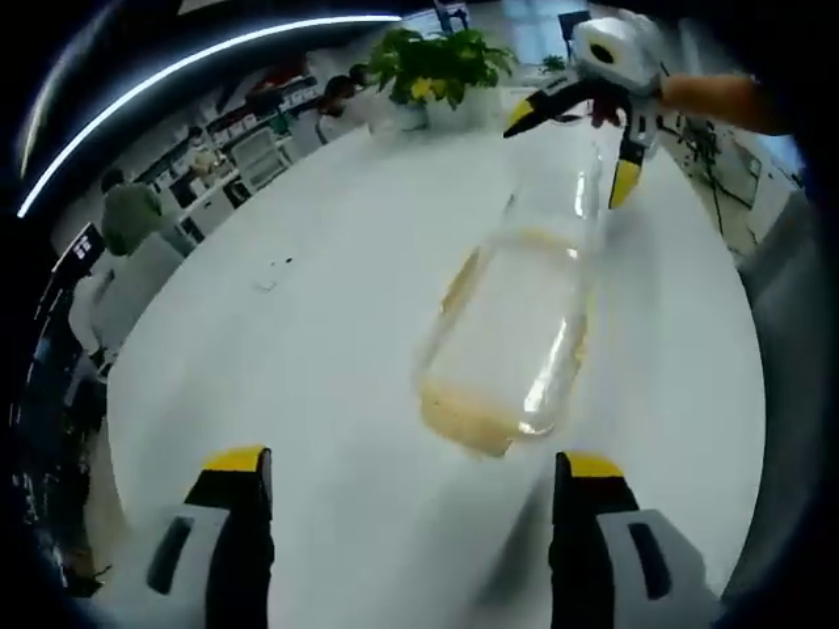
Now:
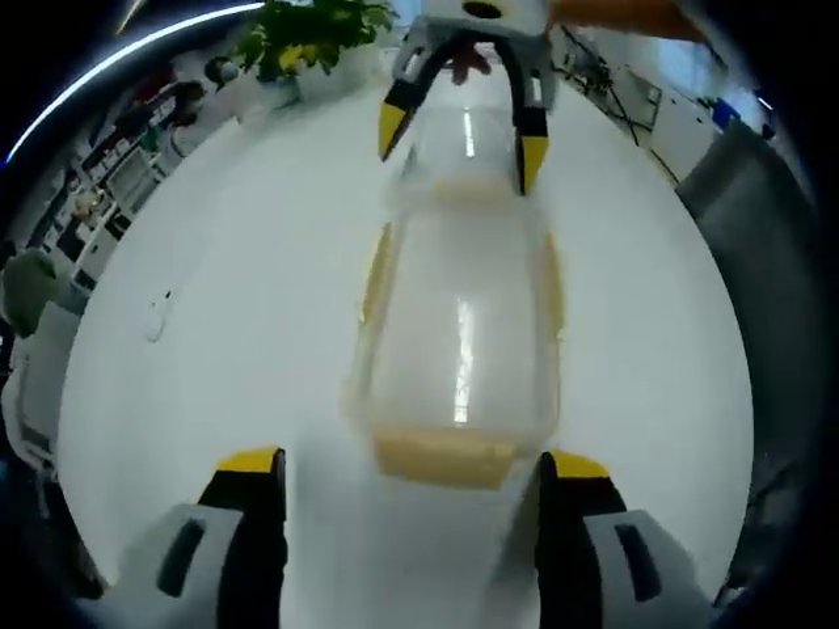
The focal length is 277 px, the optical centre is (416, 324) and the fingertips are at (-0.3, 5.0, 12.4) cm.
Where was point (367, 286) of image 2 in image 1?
[450, 289]
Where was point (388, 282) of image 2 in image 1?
[467, 289]
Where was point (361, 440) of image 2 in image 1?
[416, 403]
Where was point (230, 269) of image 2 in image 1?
[347, 253]
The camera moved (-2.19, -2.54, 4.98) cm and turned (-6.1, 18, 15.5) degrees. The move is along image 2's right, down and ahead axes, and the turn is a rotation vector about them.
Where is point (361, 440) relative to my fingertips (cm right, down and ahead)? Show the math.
Same point in image 1: (416, 403)
Lens distortion: too large to triangulate
Estimated depth ≈ 13.6 cm
Right of the camera ≈ -2.9 cm
Down from the camera ≈ 6.2 cm
From the fingertips = (right, down, depth) - fingertips = (-2.9, 6.2, 13.6) - (-0.3, 5.0, 12.4) = (-2.6, 1.2, 1.2) cm
Between the fingers? maybe
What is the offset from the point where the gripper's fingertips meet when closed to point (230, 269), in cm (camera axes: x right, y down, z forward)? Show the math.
Same point in image 1: (347, 253)
Lens distortion: too large to triangulate
Estimated depth ≈ 21.5 cm
Right of the camera ≈ -17.6 cm
Down from the camera ≈ -5.2 cm
From the fingertips = (right, down, depth) - fingertips = (-17.6, -5.2, 21.5) - (-0.3, 5.0, 12.4) = (-17.3, -10.2, 9.1) cm
Between the fingers? no
